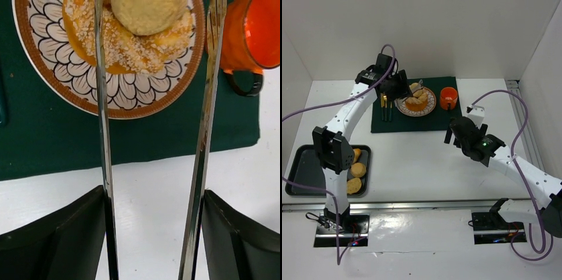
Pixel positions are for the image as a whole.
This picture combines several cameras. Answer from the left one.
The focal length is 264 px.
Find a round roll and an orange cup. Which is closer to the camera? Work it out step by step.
Round roll: at (149, 12), depth ≈ 21.1 cm
Orange cup: at (268, 30), depth ≈ 33.6 cm
Compare the depths: 21.1 < 33.6
Answer: round roll
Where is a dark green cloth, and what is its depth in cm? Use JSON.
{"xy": [51, 140], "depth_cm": 30.2}
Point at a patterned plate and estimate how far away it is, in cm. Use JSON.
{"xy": [118, 100], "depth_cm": 30.9}
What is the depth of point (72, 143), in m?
0.313
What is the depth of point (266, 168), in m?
0.483
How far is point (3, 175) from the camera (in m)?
0.289
